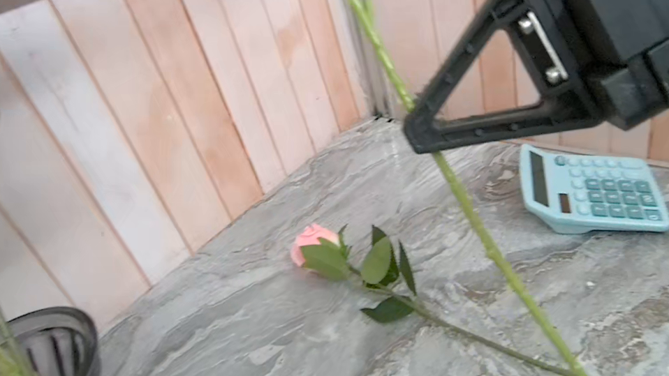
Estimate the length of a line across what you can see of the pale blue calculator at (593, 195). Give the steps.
True size ≈ 14.4 cm
Edge pixels: (522, 186), (665, 204)
Size in the image = √((665 − 522)² + (204 − 186)²) = 144 px
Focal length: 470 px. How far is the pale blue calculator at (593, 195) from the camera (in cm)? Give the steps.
Distance = focal length × true size ÷ size in the image = 470 × 14.4 ÷ 144 = 47.0 cm
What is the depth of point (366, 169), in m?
0.69
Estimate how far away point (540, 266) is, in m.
0.47
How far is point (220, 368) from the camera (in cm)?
46.5
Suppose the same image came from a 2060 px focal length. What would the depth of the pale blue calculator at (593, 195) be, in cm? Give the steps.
Distance = focal length × true size ÷ size in the image = 2060 × 14.4 ÷ 144 = 206.0 cm
